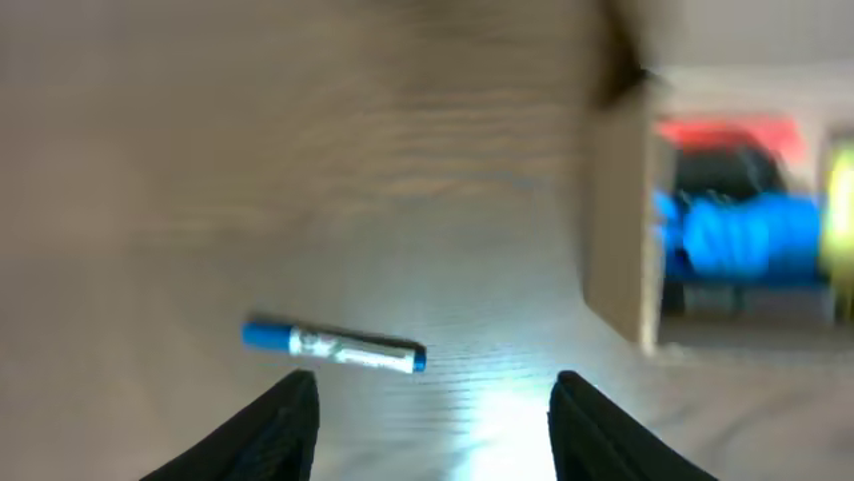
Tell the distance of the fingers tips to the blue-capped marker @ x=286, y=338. Roughly 25 cm.
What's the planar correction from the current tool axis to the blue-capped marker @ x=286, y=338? 11 cm to the left and 13 cm down.
